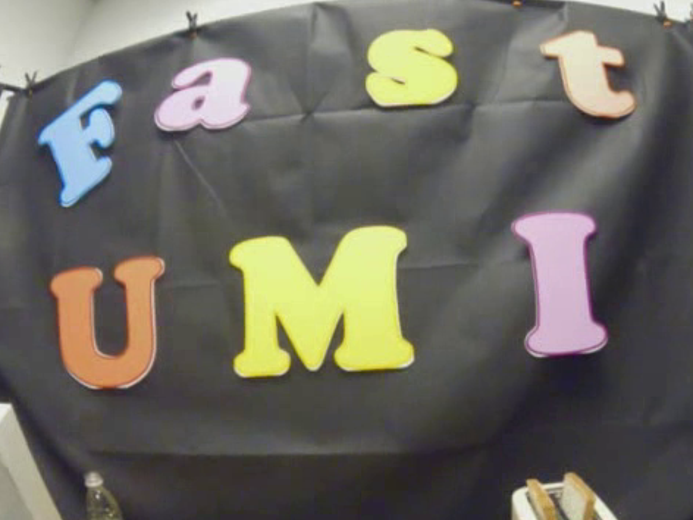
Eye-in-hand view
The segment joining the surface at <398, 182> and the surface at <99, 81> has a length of 0.906 metres.
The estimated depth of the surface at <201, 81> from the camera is 1.067 metres.
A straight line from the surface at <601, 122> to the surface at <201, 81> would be 0.928 metres long.
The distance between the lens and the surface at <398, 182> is 0.953 metres.
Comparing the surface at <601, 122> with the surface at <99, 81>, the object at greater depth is the surface at <99, 81>.
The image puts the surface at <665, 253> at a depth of 0.815 metres.
